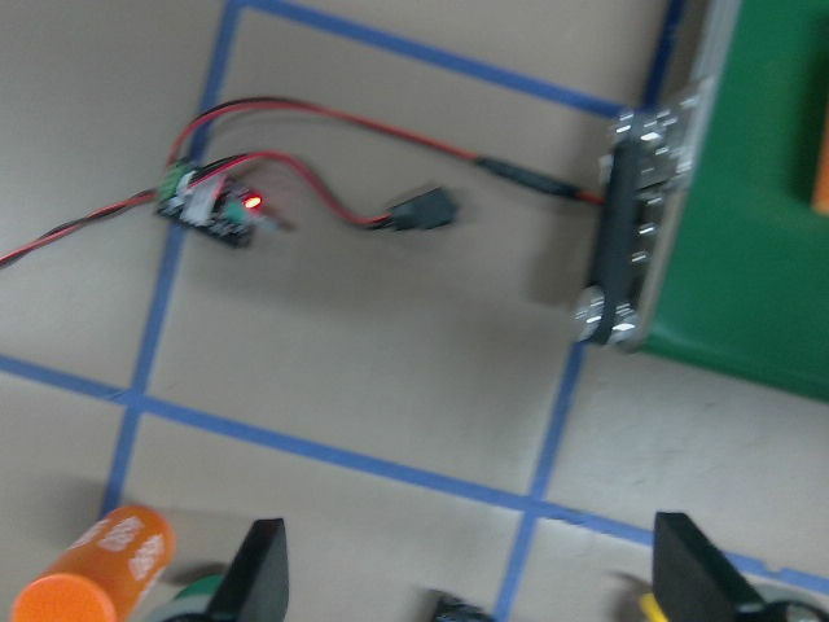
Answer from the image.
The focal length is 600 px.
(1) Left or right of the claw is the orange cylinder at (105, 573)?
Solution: Looks like left.
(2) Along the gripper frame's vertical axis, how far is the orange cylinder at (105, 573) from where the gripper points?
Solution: You'd move 7.9 centimeters down.
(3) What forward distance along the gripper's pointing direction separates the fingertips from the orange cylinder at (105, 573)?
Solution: That'd be 11.4 centimeters.
